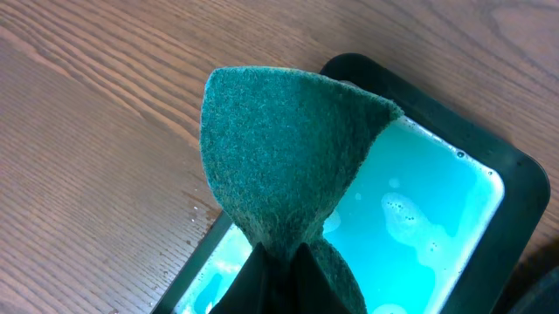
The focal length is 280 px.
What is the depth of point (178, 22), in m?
0.271
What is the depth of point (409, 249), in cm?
22.9
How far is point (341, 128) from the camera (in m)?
0.083
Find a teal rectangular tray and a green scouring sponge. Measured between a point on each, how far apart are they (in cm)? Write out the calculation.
Teal rectangular tray: pixel (482, 280), depth ≈ 20.9 cm
Green scouring sponge: pixel (293, 123), depth ≈ 8.3 cm
Difference in the image plane ≈ 17.8 cm
Depth difference = 20.9 - 8.3 = 12.6 cm
Total distance = √(difference in the image plane² + depth difference²) = √(17.8² + 12.6²) = 21.8 cm
